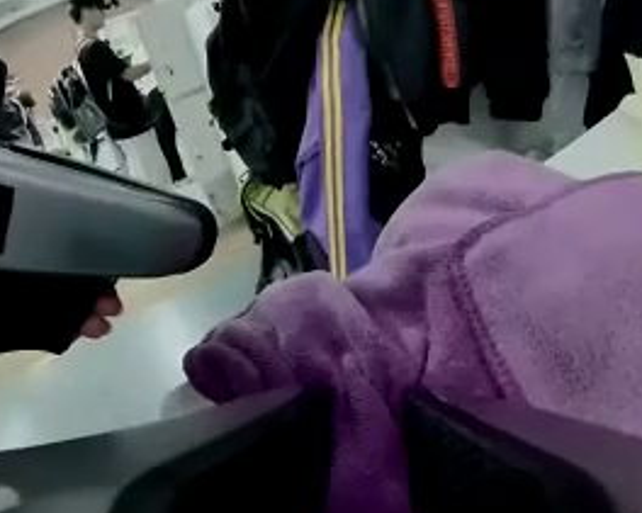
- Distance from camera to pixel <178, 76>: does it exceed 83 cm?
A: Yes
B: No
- A
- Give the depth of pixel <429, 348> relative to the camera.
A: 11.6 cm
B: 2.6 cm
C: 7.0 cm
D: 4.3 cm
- A
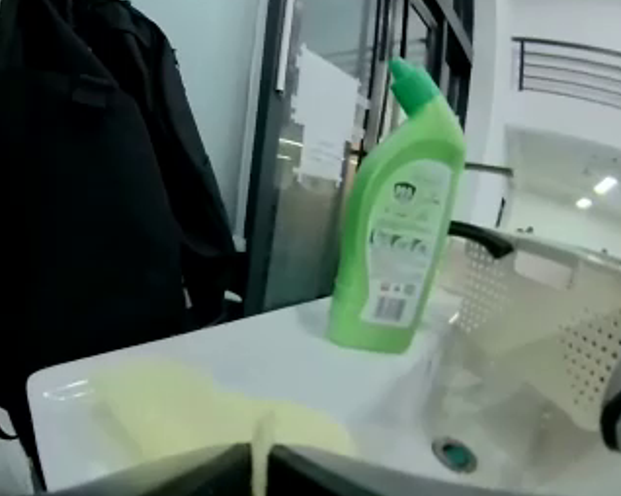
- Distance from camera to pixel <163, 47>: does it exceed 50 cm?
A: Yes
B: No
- B
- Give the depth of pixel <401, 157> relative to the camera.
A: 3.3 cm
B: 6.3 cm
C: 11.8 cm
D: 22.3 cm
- D
